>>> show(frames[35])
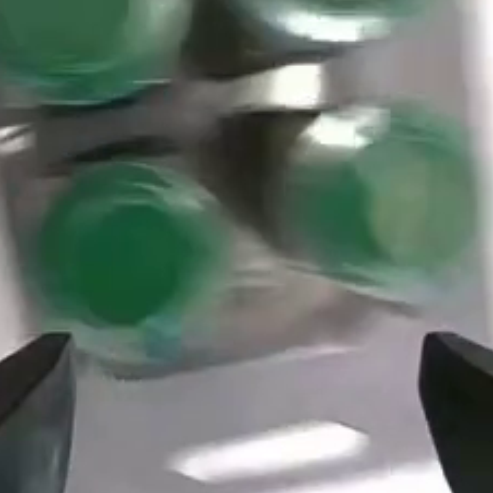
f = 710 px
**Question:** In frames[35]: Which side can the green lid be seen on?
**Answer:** right

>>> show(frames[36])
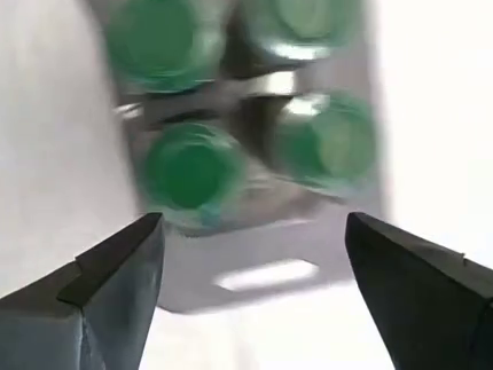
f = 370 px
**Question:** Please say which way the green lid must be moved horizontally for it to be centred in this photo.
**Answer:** left

